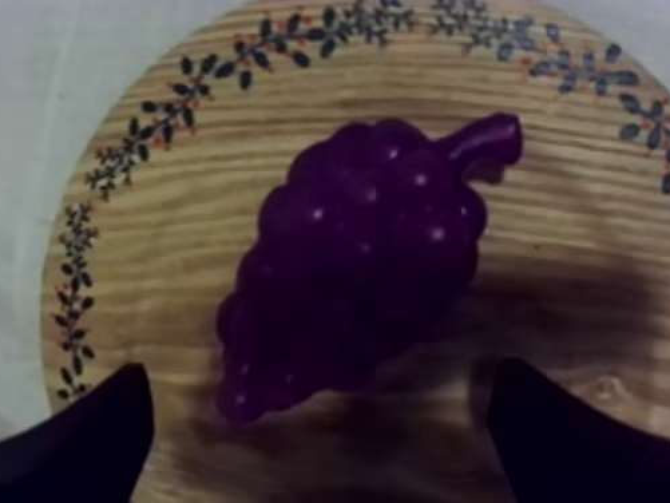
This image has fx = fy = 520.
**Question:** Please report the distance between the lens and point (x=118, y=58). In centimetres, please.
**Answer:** Approximately 24.7 cm.

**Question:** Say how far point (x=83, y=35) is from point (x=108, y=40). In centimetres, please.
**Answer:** Approximately 2.3 cm.

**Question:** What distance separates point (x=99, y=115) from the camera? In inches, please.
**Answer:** Approximately 9.9 in.

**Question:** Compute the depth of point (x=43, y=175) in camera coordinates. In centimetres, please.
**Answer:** Approximately 26.6 cm.

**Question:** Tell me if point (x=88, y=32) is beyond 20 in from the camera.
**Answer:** Nope.

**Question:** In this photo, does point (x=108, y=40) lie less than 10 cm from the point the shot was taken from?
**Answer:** Nope.

